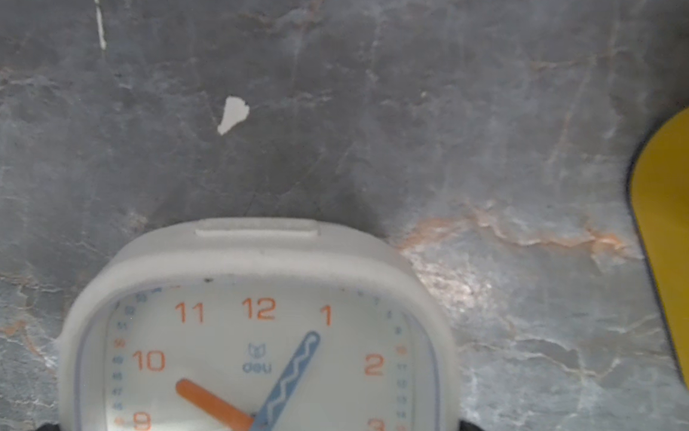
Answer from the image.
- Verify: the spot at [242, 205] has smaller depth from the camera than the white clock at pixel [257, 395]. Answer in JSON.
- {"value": false}
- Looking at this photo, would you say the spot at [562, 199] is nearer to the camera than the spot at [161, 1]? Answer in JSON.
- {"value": false}
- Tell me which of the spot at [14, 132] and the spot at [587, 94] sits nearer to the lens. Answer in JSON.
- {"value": "spot at [14, 132]"}
